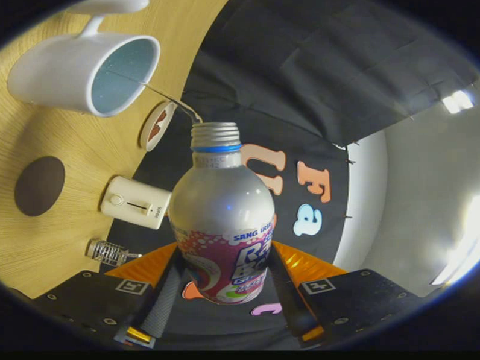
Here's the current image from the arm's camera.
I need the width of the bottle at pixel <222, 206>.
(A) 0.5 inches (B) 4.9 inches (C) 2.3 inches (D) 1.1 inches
C
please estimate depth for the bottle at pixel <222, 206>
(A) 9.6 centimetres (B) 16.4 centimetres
A
